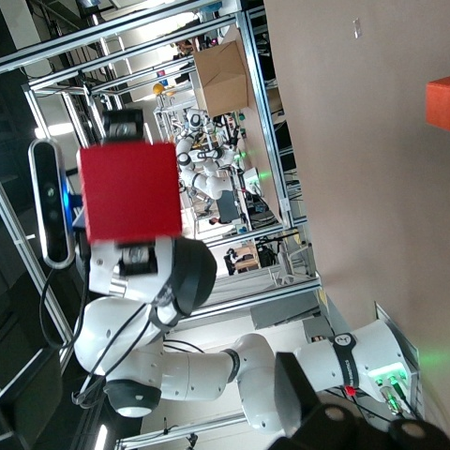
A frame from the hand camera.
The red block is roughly 5.3 cm across.
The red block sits 20.5 cm from the camera.
